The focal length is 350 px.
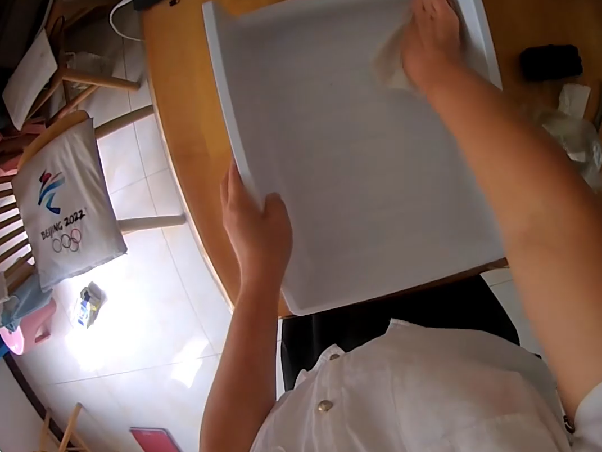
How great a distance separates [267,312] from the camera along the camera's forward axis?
32.8cm

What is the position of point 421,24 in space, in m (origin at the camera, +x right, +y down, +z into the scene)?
(0.121, -0.240, 0.337)

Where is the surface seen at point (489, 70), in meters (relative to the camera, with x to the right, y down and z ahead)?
(0.187, -0.175, 0.304)

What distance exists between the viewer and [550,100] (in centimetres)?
41.1

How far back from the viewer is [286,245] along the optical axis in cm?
34.5

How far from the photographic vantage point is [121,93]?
1.256 m

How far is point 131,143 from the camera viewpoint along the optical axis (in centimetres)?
130.6

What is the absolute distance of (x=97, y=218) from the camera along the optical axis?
0.839 metres

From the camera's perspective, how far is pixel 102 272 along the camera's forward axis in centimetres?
154.9

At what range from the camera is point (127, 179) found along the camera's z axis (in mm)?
1336

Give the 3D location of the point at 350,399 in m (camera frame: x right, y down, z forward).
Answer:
(0.031, 0.123, 0.222)

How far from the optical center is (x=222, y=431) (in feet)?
0.892
